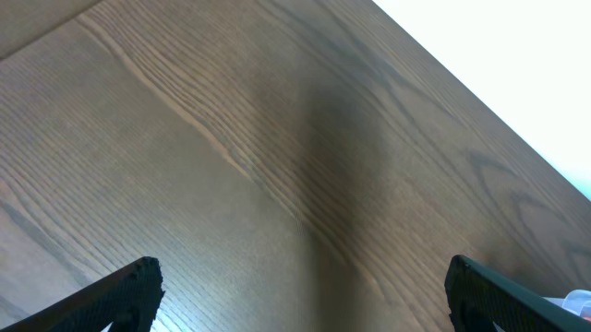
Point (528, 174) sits 472 millimetres from the camera.
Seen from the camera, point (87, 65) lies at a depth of 352 millimetres.
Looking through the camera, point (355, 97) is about 430 millimetres away.
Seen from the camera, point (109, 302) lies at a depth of 72 millimetres.
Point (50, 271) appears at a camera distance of 295 millimetres.
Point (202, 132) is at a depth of 366 millimetres.
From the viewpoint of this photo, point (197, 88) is 378 millimetres away.
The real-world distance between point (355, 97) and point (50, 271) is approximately 410 millimetres.
